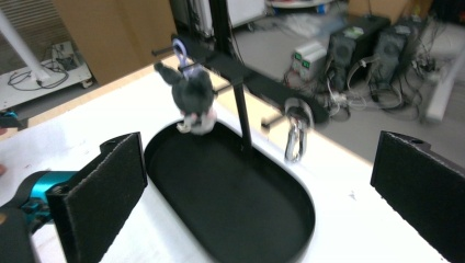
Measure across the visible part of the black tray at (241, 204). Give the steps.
Physical size ≈ 15.0 cm
Edges: (189, 227), (270, 161)
Apparent size = √((270 - 189)² + (227 - 161)²) = 104 px
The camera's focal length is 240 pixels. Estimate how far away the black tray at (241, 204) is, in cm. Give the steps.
Distance = focal length × physical size / apparent size = 240 × 15.0 / 104 = 34.6 cm
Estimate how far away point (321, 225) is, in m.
0.307
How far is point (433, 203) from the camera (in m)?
0.070
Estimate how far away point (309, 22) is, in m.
2.391
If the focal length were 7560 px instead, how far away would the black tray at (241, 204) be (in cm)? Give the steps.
Distance = focal length × physical size / apparent size = 7560 × 15.0 / 104 = 1090.4 cm
